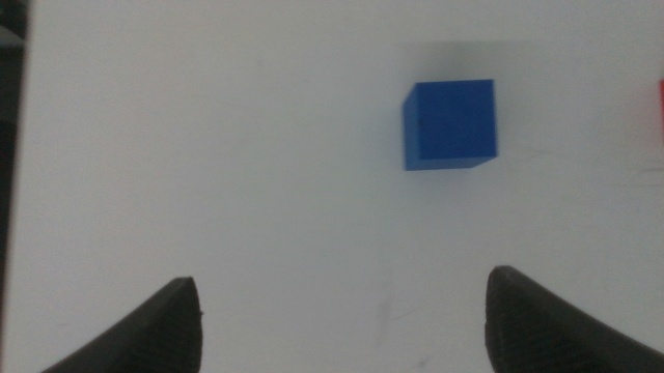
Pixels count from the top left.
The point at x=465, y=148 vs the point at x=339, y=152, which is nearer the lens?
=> The point at x=465, y=148 is closer to the camera.
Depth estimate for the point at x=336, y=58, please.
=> The depth is 34.9 centimeters.
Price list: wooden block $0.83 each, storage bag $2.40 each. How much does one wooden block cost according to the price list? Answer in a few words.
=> $0.83 each
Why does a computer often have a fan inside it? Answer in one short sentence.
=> The fan moves air through the computer to keep its parts from overheating.
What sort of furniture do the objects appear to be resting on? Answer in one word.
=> Table
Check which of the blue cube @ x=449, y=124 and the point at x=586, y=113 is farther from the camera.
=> The point at x=586, y=113, by depth.
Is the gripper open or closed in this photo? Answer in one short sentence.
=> The gripper is open, with its two fingers spread apart.
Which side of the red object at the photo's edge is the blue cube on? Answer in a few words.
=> To the left of it
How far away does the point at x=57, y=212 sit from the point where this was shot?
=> Roughly 33.6 centimeters from the viewpoint.
